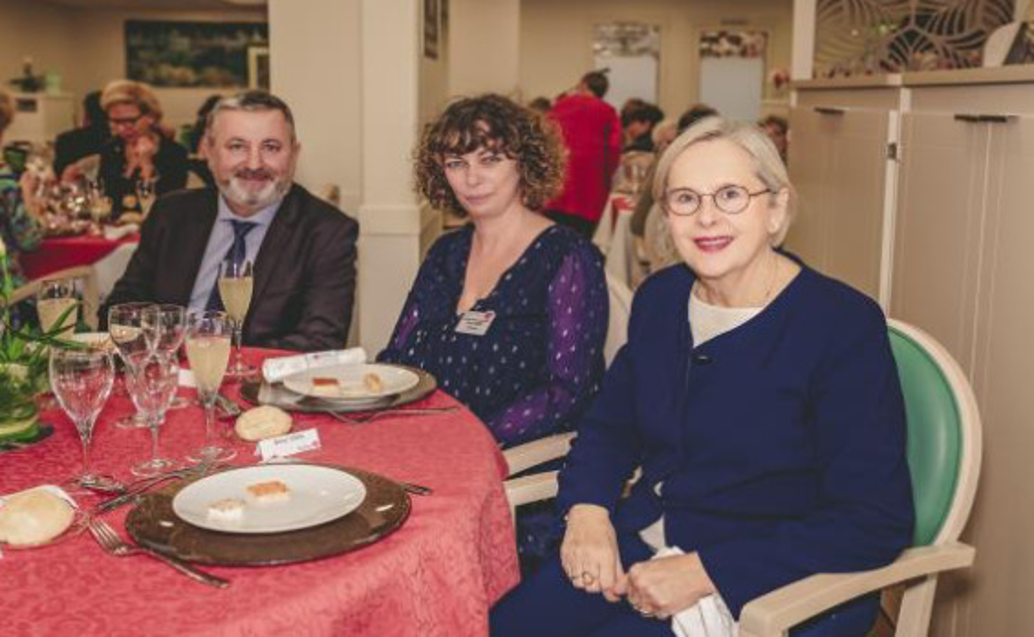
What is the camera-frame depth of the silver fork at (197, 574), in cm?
119.3
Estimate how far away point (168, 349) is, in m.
1.633
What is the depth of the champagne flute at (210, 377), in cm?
161.3
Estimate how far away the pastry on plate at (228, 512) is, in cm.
125.4
